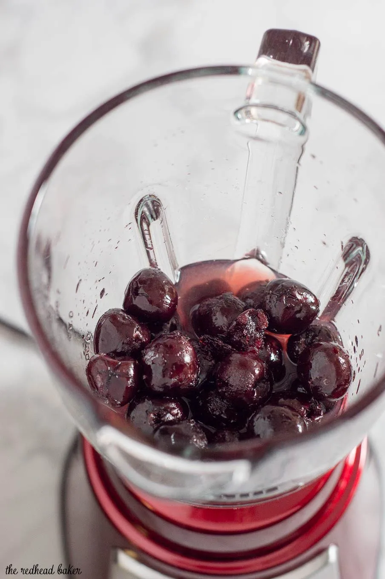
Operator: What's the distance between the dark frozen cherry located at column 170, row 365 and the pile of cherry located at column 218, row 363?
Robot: Around 2.9 centimetres.
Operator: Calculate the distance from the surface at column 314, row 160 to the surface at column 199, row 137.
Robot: Around 5.2 centimetres.
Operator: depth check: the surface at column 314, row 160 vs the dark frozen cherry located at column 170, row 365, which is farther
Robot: The surface at column 314, row 160 is the farther one.
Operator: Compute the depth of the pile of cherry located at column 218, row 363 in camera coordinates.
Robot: Roughly 34.1 centimetres.
